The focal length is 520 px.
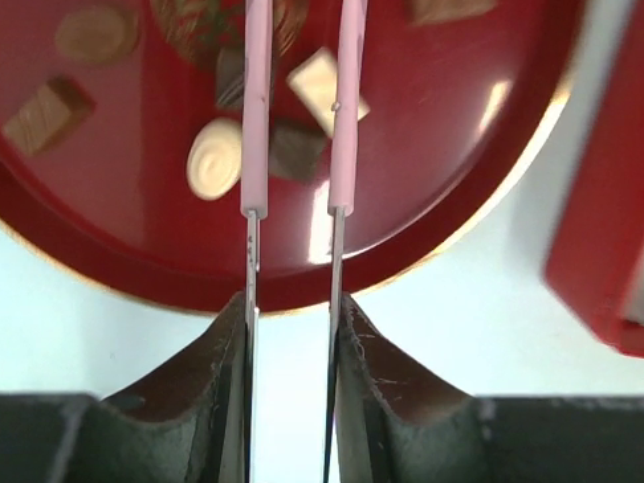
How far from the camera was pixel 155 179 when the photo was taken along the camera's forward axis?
259 mm

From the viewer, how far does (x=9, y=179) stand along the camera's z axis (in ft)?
0.822

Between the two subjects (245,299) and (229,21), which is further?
(229,21)

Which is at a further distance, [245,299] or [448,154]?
[448,154]

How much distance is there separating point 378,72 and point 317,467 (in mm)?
243

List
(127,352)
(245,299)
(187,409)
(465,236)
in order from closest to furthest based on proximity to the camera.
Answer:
(187,409) → (245,299) → (465,236) → (127,352)

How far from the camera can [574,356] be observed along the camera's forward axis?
30.5 centimetres

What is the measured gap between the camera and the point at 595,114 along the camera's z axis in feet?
0.827

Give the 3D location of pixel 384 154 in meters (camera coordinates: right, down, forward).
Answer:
(0.031, -0.043, 0.256)

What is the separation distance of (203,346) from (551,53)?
205 mm

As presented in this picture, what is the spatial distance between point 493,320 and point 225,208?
16.1 cm

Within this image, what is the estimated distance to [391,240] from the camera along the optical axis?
26.7 centimetres

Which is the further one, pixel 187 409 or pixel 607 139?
pixel 607 139

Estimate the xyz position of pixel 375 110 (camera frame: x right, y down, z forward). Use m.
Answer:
(0.025, -0.063, 0.248)

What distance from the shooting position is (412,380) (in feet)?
0.266

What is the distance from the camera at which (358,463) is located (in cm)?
7.9

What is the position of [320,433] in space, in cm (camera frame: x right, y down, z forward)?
(-0.2, 11.9, 32.1)

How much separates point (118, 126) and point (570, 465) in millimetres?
255

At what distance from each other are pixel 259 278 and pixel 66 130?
0.393ft

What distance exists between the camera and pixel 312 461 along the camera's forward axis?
32.9 centimetres

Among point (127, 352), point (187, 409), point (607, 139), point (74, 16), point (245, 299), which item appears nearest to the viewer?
point (187, 409)

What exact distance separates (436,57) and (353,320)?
17.0 centimetres

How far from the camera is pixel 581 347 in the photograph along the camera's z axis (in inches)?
11.91
